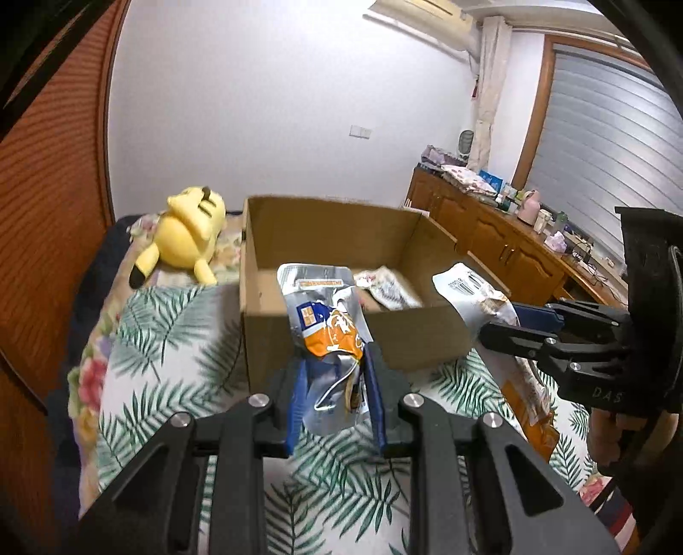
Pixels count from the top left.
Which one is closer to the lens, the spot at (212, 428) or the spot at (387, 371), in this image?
the spot at (212, 428)
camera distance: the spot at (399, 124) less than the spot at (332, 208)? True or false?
false
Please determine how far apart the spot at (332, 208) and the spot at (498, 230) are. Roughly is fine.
57 inches
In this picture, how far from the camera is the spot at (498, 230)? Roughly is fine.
55 inches
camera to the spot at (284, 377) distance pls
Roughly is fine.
4 inches
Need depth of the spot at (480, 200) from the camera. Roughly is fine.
62 inches
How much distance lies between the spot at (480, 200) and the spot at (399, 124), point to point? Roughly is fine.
36 inches
